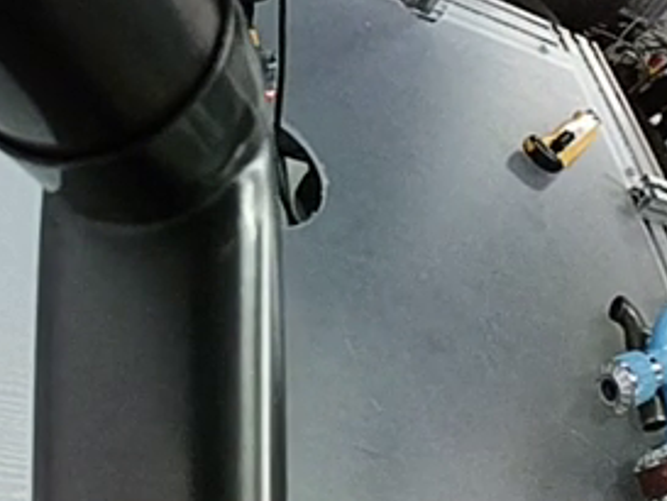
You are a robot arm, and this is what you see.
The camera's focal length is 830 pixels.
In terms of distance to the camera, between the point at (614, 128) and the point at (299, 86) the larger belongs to the point at (614, 128).
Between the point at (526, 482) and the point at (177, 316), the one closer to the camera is the point at (177, 316).
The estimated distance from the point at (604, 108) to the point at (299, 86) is 41.1 cm.
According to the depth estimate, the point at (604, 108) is 86.2 cm from the camera.
